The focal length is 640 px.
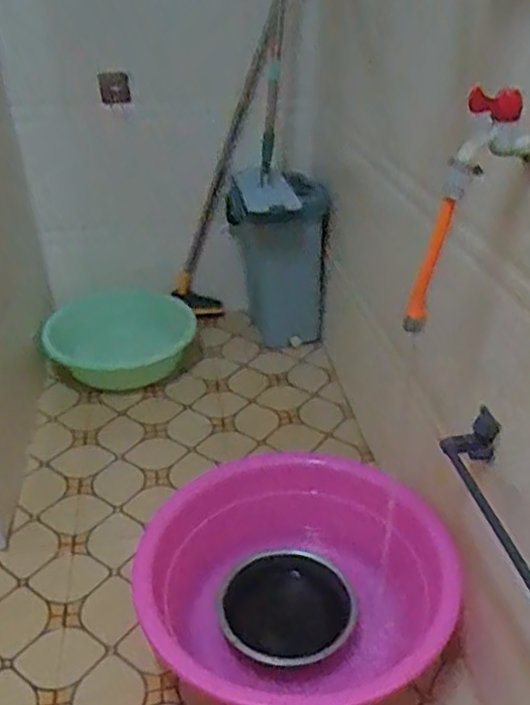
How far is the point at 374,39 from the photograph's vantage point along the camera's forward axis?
1.434 metres

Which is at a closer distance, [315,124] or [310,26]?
[310,26]

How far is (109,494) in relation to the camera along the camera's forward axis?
120.9 cm

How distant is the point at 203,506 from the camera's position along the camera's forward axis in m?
1.021

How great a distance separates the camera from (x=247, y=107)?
134.8 cm

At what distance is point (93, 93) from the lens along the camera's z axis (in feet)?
4.291

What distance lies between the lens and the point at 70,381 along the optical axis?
1435 millimetres

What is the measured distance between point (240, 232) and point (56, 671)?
97.1 centimetres

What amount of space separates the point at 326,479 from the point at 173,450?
391 mm

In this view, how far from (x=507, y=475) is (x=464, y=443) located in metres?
0.076

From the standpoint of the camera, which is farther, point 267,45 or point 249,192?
point 249,192

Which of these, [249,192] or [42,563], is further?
[249,192]

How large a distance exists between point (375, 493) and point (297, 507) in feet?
0.430

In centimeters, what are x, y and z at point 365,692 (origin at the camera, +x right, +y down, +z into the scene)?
(11.8, 40.0, 73.3)

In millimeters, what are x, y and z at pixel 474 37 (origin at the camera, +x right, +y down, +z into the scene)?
(252, -378, 788)

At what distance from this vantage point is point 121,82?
1332 mm

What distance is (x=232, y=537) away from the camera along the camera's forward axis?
1.023 metres

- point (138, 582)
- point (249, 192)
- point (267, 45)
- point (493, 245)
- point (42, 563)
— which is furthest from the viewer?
point (249, 192)

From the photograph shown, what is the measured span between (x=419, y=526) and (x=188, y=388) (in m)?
0.670

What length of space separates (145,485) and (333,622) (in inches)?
18.56

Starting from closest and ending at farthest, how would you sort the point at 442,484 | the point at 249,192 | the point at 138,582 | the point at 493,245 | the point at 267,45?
the point at 493,245, the point at 138,582, the point at 442,484, the point at 267,45, the point at 249,192

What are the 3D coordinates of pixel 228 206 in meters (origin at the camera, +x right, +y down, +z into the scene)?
(-0.083, -0.329, 1.480)

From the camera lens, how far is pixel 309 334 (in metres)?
1.586
